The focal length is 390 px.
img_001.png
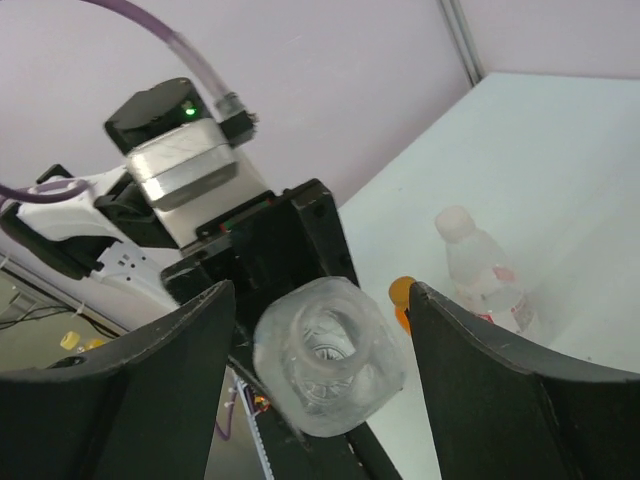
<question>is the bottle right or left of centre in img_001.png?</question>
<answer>right</answer>
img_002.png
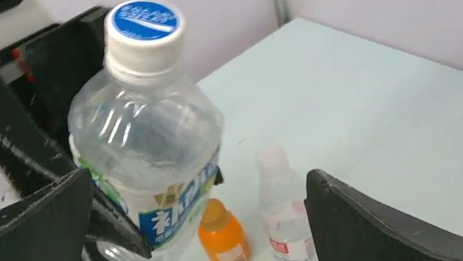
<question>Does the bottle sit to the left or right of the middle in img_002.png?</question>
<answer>left</answer>
